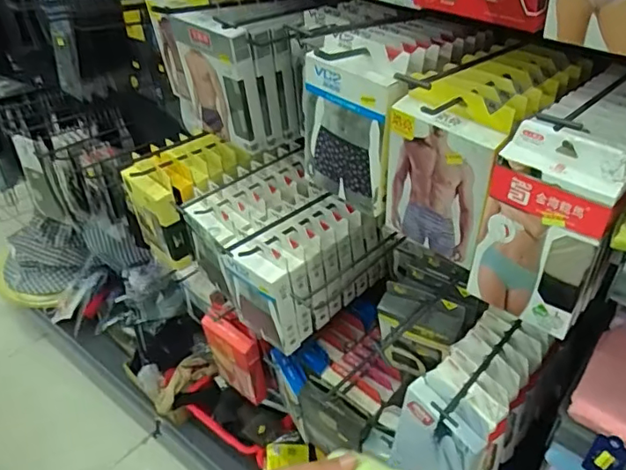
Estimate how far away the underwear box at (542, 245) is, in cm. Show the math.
Edge pixels: (548, 156), (508, 314)
Physical size ≈ 16.0 cm
Size in the image = sqrt((548 - 508)^2 + (314 - 156)^2) = 163 px
Focal length ≈ 540 px
Distance from the camera = focal length * physical size / size in the image = 540 * 16.0 / 163 = 53.0 cm
